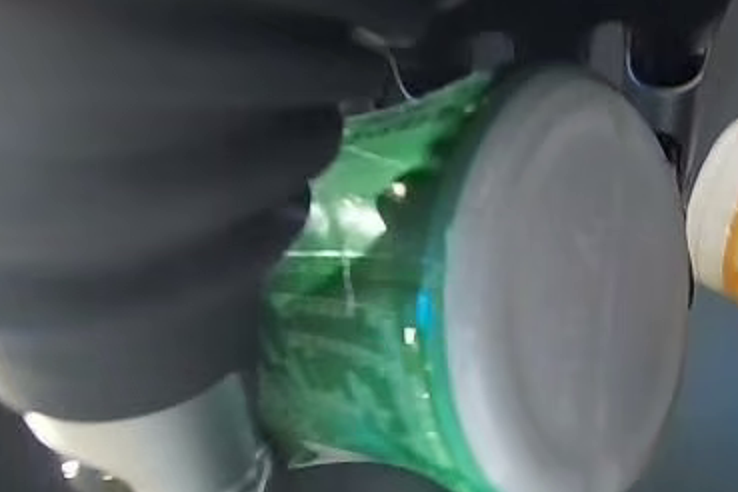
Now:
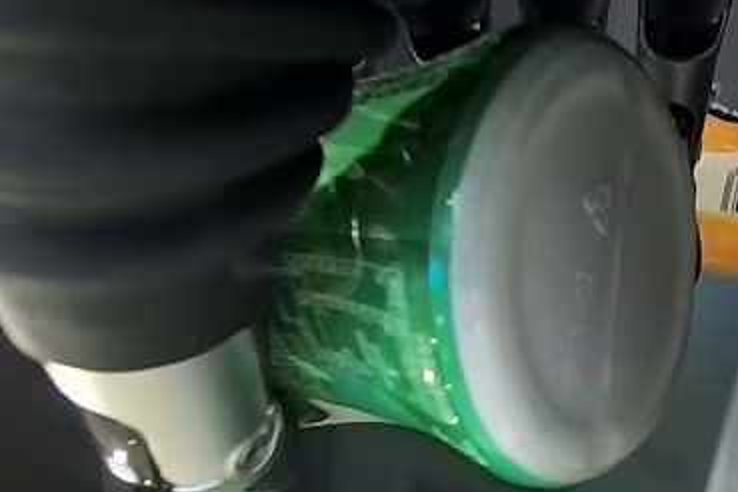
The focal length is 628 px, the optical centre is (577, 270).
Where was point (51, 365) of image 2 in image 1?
on the gripper
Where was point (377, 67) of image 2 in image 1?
on the gripper
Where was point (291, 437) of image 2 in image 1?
on the gripper
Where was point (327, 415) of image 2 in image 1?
on the gripper
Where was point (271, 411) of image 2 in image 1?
on the gripper
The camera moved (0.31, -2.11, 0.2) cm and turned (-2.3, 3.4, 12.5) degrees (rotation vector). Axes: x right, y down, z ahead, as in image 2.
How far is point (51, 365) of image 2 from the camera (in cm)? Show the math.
Match in image 1: it moves with the camera, so can't triangulate
Depth ≈ 7.5 cm
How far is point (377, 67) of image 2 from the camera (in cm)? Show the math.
Match in image 1: it moves with the camera, so can't triangulate
Depth ≈ 8.3 cm
